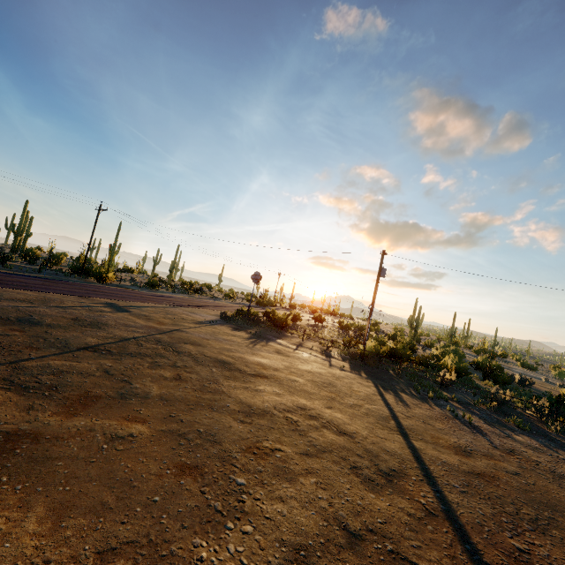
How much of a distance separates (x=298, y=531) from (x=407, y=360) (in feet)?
67.1

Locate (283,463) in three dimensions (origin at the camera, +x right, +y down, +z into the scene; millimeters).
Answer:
(27, 3660, 5699)

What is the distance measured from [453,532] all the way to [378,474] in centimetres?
154

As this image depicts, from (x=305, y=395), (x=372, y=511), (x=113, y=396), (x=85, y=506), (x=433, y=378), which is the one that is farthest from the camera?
(x=433, y=378)

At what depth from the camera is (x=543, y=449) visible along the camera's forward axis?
34.2ft

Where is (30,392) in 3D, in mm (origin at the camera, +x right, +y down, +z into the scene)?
(-5538, 2415, 6207)

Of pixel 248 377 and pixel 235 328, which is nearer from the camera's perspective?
pixel 248 377

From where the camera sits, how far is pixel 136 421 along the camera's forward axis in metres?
6.04

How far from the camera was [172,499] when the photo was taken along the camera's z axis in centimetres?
421

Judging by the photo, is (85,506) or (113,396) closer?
(85,506)

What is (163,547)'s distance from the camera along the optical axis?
135 inches

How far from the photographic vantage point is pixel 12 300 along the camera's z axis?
13.0m

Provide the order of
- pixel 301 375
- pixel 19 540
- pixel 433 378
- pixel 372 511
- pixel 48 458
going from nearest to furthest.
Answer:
1. pixel 19 540
2. pixel 48 458
3. pixel 372 511
4. pixel 301 375
5. pixel 433 378

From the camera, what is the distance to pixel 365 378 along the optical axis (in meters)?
15.0

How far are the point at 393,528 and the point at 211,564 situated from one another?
3021mm

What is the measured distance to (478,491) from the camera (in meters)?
6.41

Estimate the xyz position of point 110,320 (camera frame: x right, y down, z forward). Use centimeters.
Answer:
(-837, 187, 1377)

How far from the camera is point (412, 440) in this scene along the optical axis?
8461mm

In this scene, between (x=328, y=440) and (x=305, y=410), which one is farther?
(x=305, y=410)

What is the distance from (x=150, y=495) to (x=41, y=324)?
10136 mm

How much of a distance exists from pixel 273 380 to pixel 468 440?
22.7 ft

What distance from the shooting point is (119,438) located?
5.33 m

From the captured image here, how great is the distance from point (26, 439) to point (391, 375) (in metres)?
17.3
